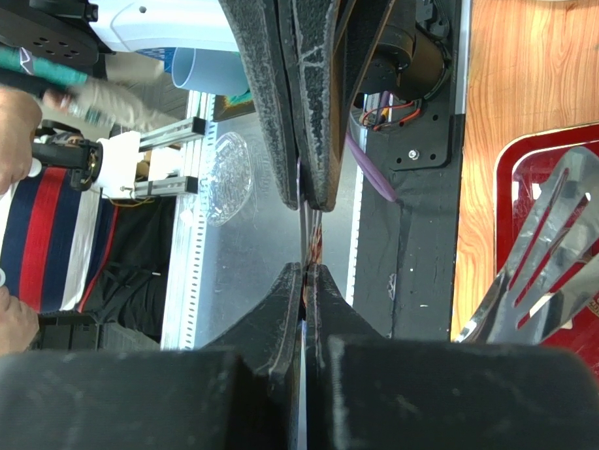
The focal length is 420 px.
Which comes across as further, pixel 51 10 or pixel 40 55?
pixel 40 55

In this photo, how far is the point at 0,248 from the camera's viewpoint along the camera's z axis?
87.1 centimetres

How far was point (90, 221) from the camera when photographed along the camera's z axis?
98.4cm

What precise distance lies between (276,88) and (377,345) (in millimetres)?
66

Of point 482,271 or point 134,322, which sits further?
point 134,322

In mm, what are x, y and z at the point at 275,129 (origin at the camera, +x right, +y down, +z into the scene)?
(-5, -21, 92)

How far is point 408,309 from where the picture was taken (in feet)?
1.409

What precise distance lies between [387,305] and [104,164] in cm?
76.1

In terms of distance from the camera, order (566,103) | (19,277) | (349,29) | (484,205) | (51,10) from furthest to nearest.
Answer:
(19,277), (484,205), (566,103), (51,10), (349,29)

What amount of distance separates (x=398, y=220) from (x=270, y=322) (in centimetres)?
37.9

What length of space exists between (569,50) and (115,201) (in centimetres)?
95.4

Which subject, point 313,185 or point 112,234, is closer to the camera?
point 313,185

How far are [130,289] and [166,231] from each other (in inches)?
6.71

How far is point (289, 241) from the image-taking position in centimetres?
58.1

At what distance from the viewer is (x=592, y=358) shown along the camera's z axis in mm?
309

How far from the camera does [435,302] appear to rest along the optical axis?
0.410 meters

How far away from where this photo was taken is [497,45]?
39.1 cm

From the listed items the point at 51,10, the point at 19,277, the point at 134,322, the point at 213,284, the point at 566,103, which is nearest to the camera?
the point at 51,10

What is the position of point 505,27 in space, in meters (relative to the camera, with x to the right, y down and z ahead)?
(0.193, -0.184, 0.387)

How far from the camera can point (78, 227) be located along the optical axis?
96.6 cm

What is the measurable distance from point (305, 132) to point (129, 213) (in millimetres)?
1059

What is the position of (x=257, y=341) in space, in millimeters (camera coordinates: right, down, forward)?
(-8, 21, 78)

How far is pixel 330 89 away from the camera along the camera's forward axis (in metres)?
0.087
